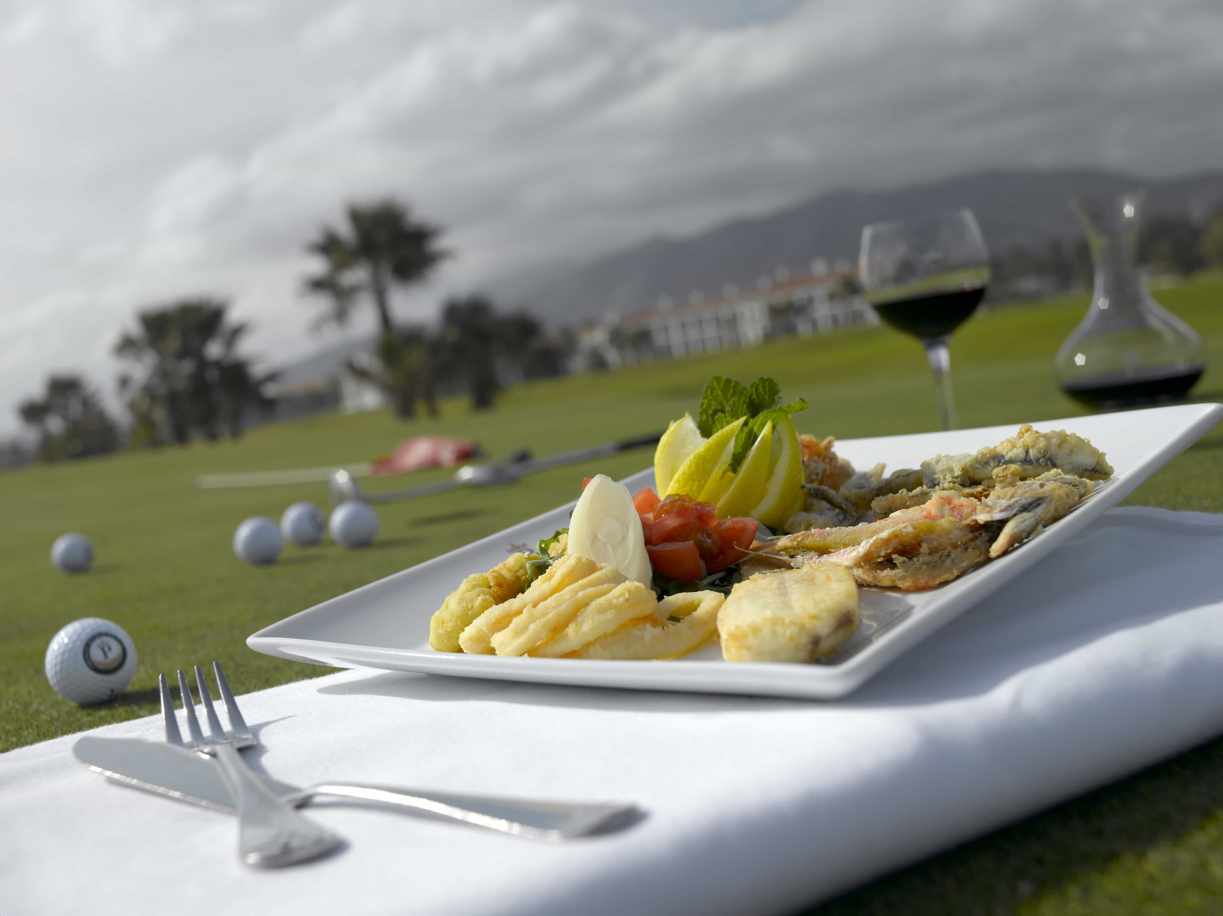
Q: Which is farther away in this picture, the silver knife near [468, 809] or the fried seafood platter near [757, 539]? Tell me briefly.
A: The fried seafood platter, by depth.
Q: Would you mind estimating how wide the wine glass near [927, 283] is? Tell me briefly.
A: Maybe 8.3 cm.
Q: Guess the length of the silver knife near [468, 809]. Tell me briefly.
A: around 22.1 cm
